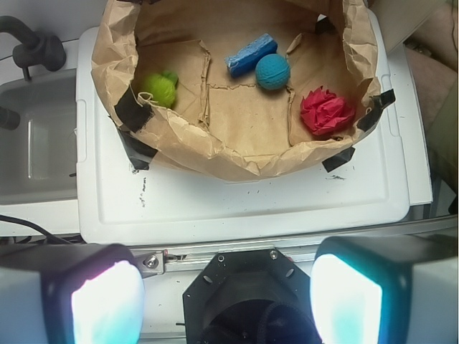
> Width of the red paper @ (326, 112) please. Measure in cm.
5.5 centimetres
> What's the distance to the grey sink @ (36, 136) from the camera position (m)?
0.325 metres
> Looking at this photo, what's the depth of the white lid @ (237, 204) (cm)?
28.9 centimetres
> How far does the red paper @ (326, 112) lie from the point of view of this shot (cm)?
25.5 centimetres
